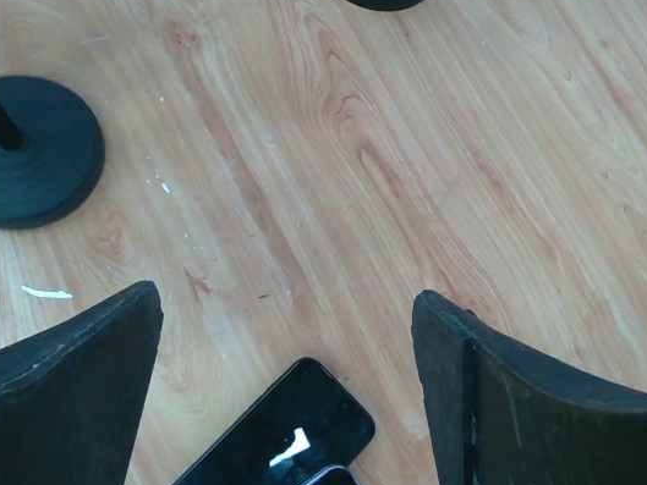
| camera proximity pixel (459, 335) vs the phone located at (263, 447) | pixel (459, 335) |
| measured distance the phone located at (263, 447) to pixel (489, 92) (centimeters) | 33 |
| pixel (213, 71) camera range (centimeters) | 40 |
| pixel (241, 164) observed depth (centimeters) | 39 |
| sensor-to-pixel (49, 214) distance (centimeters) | 35 |
